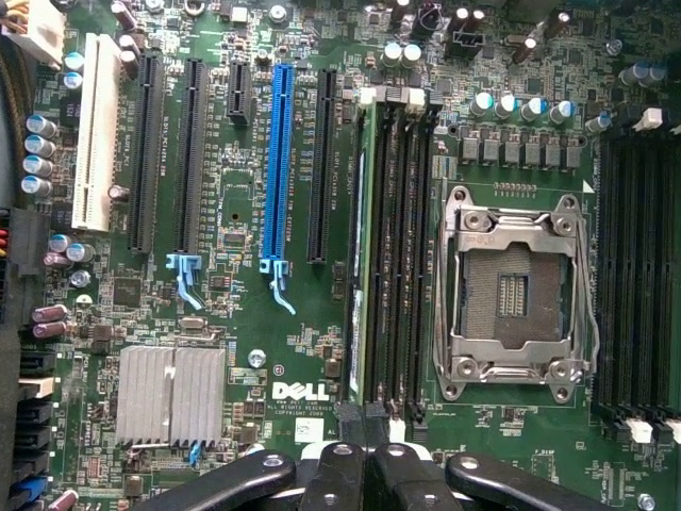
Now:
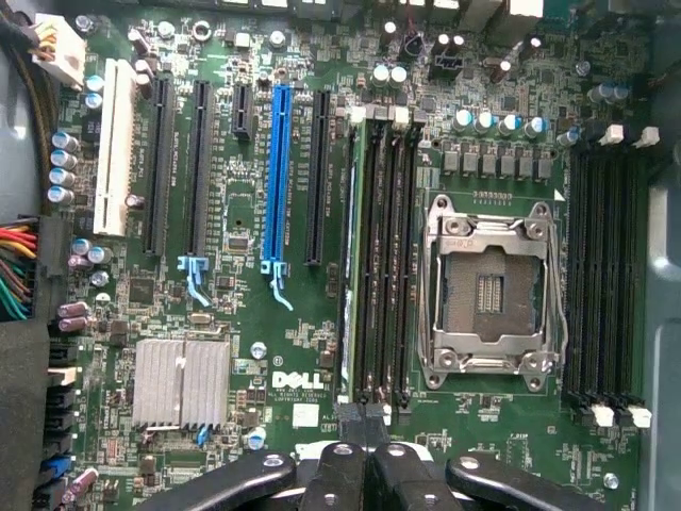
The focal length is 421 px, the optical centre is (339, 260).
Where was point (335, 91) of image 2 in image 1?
[342, 71]
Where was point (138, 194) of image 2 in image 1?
[123, 184]
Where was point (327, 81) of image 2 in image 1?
[333, 60]
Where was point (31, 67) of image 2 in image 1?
[1, 41]
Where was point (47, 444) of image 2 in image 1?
[19, 464]
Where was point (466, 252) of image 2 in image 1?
[487, 250]
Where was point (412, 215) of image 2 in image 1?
[427, 208]
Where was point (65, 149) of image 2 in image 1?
[41, 134]
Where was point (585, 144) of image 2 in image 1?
[618, 130]
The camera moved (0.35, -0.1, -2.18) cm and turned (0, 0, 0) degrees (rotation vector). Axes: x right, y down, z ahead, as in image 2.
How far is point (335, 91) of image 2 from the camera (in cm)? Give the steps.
In image 1: (342, 71)
Lens distortion: small
With the camera's turn undone = (342, 71) rotated by (0, 0, 0) degrees = (342, 71)
Shift in y = 71 - 91 = -20 px
Pixels from centre = 71 - 260 = -189 px
Depth = (focal length * move down - pixels from centre * move ahead) / shift = (421 * (-0.1) - (-189) * (-2.18)) / (-20) = (-42.1 - 412.02) / (-20) = -454.12 / (-20) = 22.7 cm
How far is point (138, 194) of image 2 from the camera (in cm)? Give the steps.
In image 1: (123, 184)
Lens distortion: small
With the camera's turn undone = (123, 184) rotated by (0, 0, 0) degrees = (123, 184)
Shift in x = 123 - 138 = -15 px
Pixels from centre = 123 - 339 = -216 px
Depth = (focal length * move right - pixels from centre * move ahead) / shift = (421 * 0.35 - (-216) * (-2.18)) / (-15) = (147.35 - 470.88) / (-15) = -323.53 / (-15) = 21.6 cm
